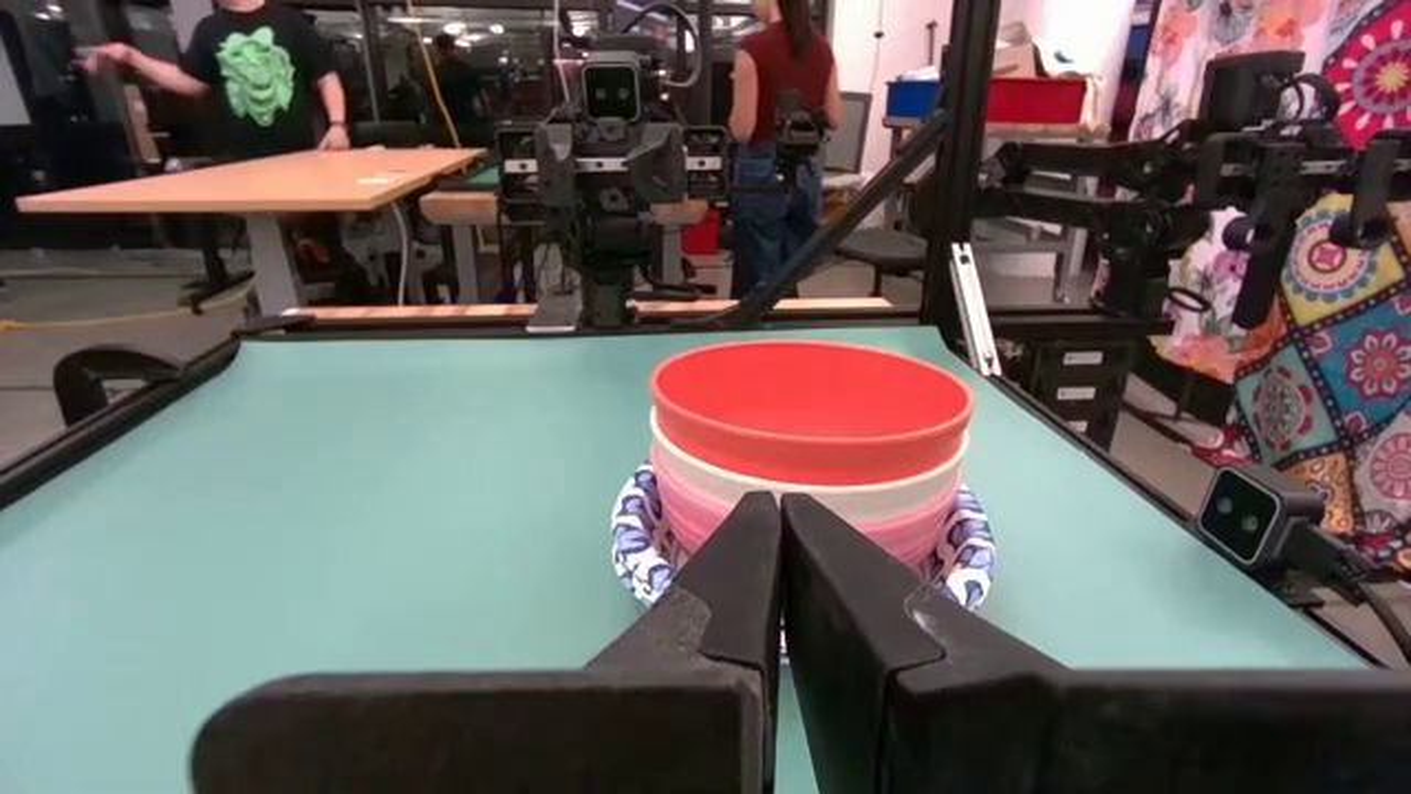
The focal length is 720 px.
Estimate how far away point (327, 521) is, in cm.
43.7
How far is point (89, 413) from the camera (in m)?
0.581
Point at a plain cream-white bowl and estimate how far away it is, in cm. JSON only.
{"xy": [874, 503], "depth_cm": 28.6}
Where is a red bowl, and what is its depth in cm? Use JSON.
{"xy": [796, 411], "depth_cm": 40.9}
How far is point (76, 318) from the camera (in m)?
3.405
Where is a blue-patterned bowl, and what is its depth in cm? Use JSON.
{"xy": [649, 552], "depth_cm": 31.6}
